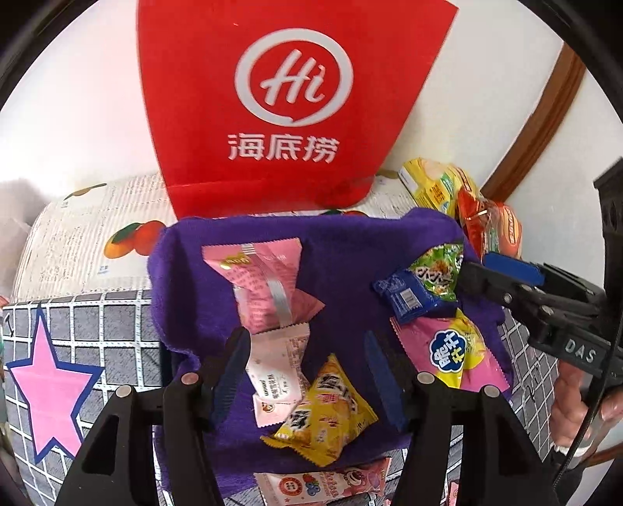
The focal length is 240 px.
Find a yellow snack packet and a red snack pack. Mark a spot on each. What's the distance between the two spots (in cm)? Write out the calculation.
Yellow snack packet: at (331, 413), depth ≈ 12.9 cm
Red snack pack: at (263, 271), depth ≈ 15.8 cm
Gap in the image plane ≈ 9.9 cm
Depth gap = 15.8 − 12.9 = 2.9 cm
Total distance = √(gap in the image plane² + depth gap²) = √(9.9² + 2.9²) = 10.3 cm
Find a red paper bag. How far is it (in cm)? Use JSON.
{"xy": [275, 104], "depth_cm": 14.8}
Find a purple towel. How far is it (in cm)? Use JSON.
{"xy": [347, 252], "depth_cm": 24.4}
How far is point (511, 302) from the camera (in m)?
0.101
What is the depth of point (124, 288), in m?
0.184
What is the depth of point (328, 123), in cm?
17.2
